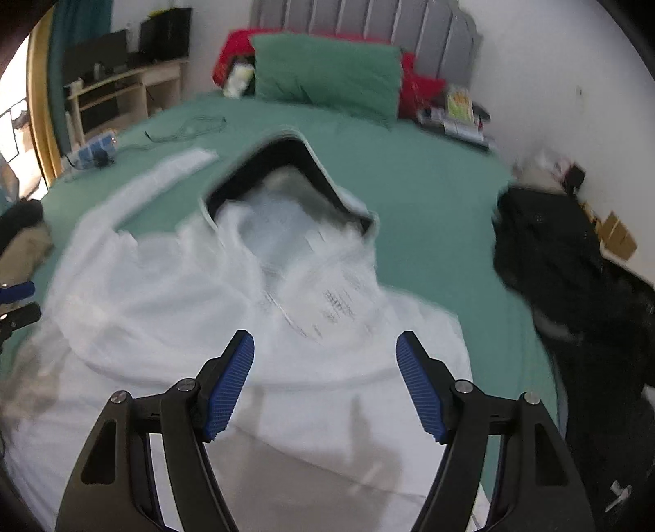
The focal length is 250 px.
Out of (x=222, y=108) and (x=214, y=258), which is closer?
(x=214, y=258)

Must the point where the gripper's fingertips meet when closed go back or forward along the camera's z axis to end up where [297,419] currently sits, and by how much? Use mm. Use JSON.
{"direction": "forward", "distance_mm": 51}

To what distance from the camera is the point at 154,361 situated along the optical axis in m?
0.19

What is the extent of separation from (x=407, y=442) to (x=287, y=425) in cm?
10.4

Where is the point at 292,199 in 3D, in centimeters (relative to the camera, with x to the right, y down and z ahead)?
(-5.0, -11.4, 38.1)

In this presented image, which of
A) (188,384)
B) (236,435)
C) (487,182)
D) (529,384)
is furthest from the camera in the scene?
(487,182)

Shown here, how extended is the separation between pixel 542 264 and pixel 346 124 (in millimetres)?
692

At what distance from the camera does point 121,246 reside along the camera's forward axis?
0.838 ft

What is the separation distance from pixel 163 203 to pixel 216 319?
0.866 ft

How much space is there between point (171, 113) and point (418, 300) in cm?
108.0

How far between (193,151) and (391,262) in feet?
1.57

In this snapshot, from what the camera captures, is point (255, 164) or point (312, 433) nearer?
point (312, 433)

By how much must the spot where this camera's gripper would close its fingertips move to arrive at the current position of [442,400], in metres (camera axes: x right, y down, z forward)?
(0.036, 0.004, -0.062)

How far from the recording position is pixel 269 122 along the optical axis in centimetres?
65.7

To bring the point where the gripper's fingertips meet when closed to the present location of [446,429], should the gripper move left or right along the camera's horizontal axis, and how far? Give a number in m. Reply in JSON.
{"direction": "right", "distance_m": 0.035}

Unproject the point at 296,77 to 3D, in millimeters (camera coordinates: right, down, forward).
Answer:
(-113, -770, 776)

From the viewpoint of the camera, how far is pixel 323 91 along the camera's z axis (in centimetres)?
79.6

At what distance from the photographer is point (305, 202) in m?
0.38

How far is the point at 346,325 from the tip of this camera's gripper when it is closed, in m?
0.11

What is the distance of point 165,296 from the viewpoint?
23.1cm

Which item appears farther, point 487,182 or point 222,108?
point 222,108

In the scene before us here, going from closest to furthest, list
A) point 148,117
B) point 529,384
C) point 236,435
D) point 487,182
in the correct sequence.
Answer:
point 236,435
point 529,384
point 487,182
point 148,117

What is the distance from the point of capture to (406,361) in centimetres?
10.4

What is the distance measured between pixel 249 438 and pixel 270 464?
0.03 m

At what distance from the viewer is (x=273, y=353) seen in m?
0.21

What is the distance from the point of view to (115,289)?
0.22 meters

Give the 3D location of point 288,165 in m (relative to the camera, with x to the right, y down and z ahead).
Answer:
(-0.054, -0.160, 0.353)
